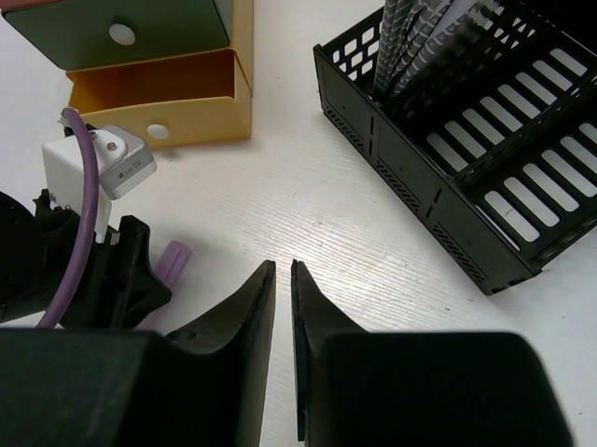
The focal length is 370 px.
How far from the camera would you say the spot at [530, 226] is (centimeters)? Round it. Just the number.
33
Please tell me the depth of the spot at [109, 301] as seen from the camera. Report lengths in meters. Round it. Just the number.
0.25
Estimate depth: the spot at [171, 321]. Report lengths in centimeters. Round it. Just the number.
35
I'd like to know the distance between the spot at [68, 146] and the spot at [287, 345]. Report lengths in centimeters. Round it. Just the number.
23
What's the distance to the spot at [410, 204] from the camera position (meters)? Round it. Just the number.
0.34
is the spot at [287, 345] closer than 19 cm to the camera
no
